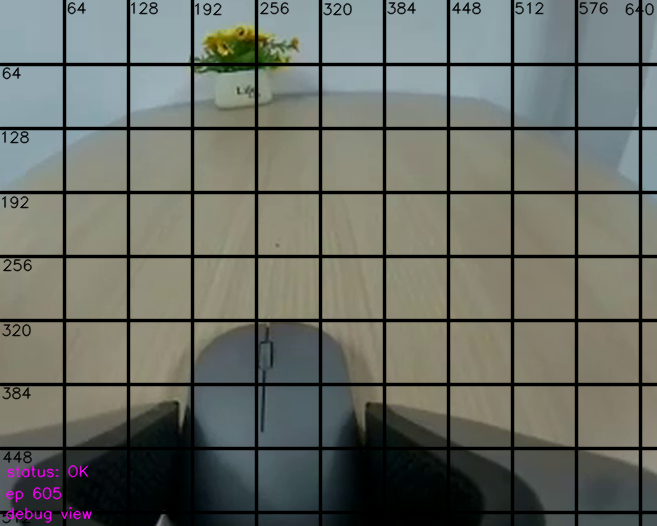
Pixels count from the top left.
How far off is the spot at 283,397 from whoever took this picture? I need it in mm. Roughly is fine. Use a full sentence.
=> From the viewpoint of this photo, the spot at 283,397 is 89mm away.
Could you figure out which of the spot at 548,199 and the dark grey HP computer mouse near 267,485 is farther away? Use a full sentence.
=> Comparing how far the spot at 548,199 and the dark grey HP computer mouse near 267,485 are from the camera, the farther is the spot at 548,199.
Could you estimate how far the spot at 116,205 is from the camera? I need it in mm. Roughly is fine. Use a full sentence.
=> The spot at 116,205 has a depth from the camera of 233mm.
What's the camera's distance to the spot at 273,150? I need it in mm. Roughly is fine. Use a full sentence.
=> The range from the camera to the spot at 273,150 is 339mm.
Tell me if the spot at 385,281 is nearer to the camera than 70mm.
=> No.
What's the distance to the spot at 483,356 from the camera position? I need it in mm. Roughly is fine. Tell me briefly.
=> The camera depth at the spot at 483,356 is 130mm.
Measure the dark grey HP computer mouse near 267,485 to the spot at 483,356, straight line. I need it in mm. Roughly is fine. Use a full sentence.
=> Taking depth into account, the dark grey HP computer mouse near 267,485 and the spot at 483,356 are 108mm apart.
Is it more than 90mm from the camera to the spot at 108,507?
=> No.
